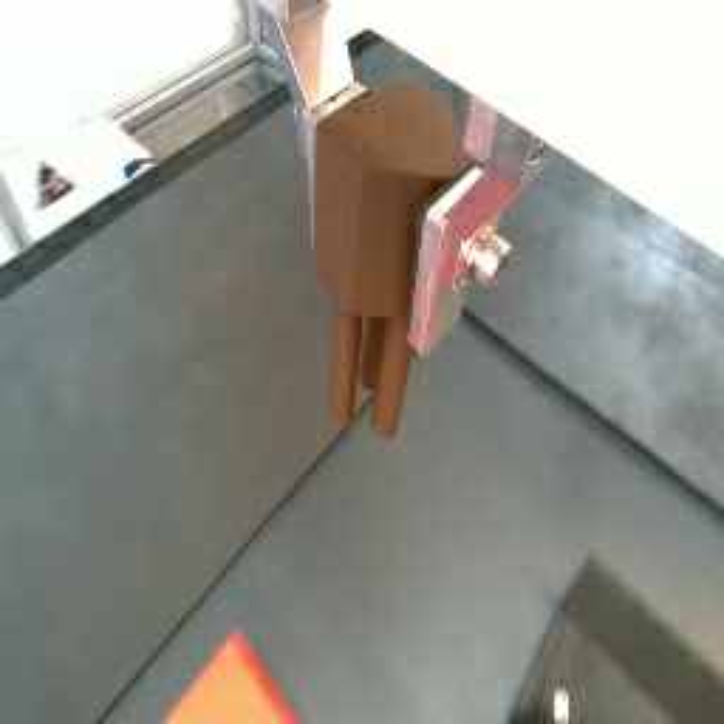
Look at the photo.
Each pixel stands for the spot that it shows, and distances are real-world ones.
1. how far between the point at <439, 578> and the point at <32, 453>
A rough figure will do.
Just about 12 inches.
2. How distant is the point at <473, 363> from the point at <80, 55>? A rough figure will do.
They're about 26 inches apart.
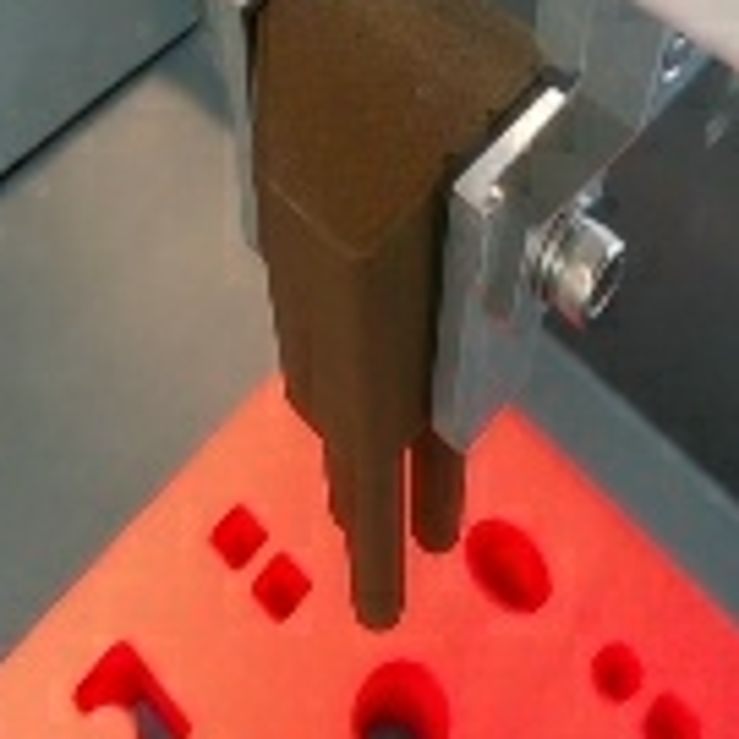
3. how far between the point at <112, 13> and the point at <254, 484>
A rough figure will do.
Just about 11 inches.
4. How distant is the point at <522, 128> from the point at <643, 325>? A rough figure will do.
They're about 13 inches apart.
